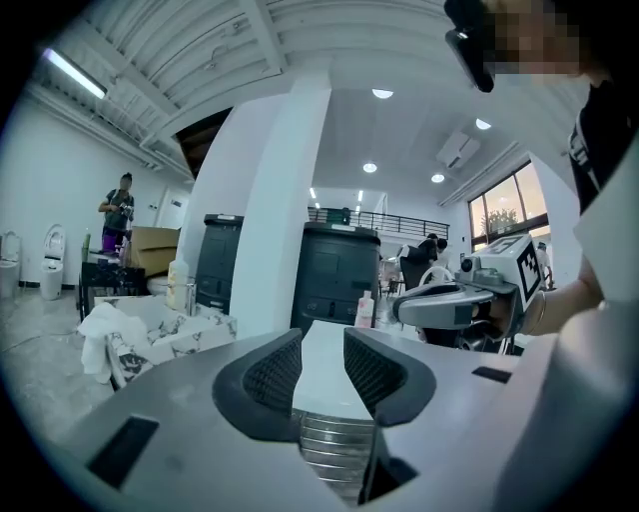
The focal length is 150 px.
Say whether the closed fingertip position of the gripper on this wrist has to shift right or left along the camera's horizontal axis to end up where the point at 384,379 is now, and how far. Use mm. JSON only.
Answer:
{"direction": "right", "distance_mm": 21}

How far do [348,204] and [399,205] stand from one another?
2.193 metres

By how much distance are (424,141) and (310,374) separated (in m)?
6.238

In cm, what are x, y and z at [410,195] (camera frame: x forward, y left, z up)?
(581.1, -379.0, 263.2)

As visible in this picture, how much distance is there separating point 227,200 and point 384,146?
5.597 m

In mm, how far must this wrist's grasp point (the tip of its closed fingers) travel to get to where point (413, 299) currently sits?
89

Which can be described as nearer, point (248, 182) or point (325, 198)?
point (248, 182)

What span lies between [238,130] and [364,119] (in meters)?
4.560

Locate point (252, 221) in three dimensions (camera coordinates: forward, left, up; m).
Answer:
(0.597, 0.305, 0.145)

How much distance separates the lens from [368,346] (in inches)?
2.79

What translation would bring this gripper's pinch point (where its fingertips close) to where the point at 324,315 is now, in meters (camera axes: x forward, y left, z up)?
(0.706, 0.002, -0.284)

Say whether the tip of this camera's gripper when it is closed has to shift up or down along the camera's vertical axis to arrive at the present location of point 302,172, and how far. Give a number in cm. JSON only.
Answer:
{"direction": "up", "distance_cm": 44.9}

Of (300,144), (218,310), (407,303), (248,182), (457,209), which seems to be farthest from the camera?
(457,209)

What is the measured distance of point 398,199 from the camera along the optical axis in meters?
5.881

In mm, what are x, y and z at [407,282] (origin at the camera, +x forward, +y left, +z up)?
(1355, -820, -262)

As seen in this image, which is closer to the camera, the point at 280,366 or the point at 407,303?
the point at 280,366

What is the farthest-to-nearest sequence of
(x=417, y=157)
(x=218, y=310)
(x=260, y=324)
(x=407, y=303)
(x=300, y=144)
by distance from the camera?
1. (x=417, y=157)
2. (x=218, y=310)
3. (x=300, y=144)
4. (x=260, y=324)
5. (x=407, y=303)

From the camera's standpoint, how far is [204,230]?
95.7 cm

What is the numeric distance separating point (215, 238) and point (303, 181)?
2.400 feet

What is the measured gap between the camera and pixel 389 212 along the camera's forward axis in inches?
233.39

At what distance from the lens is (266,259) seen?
0.572 metres

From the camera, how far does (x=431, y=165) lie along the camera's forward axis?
4432 millimetres

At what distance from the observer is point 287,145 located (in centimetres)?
62.7

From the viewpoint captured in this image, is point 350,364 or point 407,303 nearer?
point 350,364

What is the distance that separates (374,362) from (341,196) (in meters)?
6.811

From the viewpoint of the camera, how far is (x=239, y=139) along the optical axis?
1027mm

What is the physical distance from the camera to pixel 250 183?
102.9 centimetres
